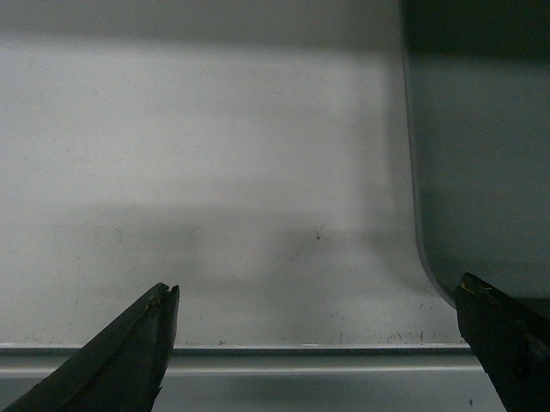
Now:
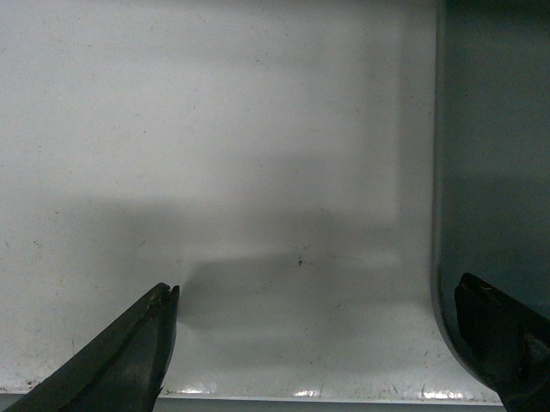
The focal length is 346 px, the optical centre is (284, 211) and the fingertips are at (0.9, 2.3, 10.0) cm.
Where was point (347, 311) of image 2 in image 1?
[357, 274]
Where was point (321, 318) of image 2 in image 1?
[337, 280]
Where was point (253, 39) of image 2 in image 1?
[274, 79]
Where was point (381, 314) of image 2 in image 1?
[383, 276]
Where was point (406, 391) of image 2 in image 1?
[408, 337]
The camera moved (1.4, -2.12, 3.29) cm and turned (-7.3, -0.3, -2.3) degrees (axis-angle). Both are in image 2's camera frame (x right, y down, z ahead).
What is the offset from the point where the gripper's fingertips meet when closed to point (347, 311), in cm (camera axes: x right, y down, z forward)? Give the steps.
Same point in image 1: (357, 274)
Lens distortion: small
Corrected for the turn = (357, 274) rotated by (7.3, 0.3, 2.3) degrees = (356, 232)
Disparity in y = 232 - 311 = -79 px
Pixels from centre = 232 - 211 = 21 px
Depth = (focal length * move down - pixels from centre * move ahead) / disparity = (346 * (-2.12) - 21 * 3.29) / (-79) = (-733.52 - 69.09) / (-79) = -802.61 / (-79) = 10.2 cm
Right of the camera = (x - centre x) * depth / focal length = (347 - 284) * 10.2 / 346 = 1.9 cm
Down from the camera = (y - centre y) * depth / focal length = (311 - 211) * 10.2 / 346 = 2.9 cm
From the fingertips = (right, down, depth) - fingertips = (1.9, 2.9, 10.2) - (0.9, 2.3, 10.0) = (1.0, 0.6, 0.2) cm
Between the fingers? yes
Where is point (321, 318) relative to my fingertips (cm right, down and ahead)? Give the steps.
Same point in image 1: (337, 280)
Lens distortion: small
Corrected for the turn = (337, 280) rotated by (7.3, 0.3, 2.3) degrees = (336, 237)
Disparity in y = 237 - 318 = -81 px
Pixels from centre = 237 - 211 = 26 px
Depth = (focal length * move down - pixels from centre * move ahead) / disparity = (346 * (-2.12) - 26 * 3.29) / (-81) = (-733.52 - 85.54) / (-81) = -819.06 / (-81) = 10.1 cm
Right of the camera = (x - centre x) * depth / focal length = (321 - 284) * 10.1 / 346 = 1.1 cm
Down from the camera = (y - centre y) * depth / focal length = (318 - 211) * 10.1 / 346 = 3.1 cm
From the fingertips = (right, down, depth) - fingertips = (1.1, 3.1, 10.1) - (0.9, 2.3, 10.0) = (0.2, 0.8, 0.1) cm
Between the fingers? yes
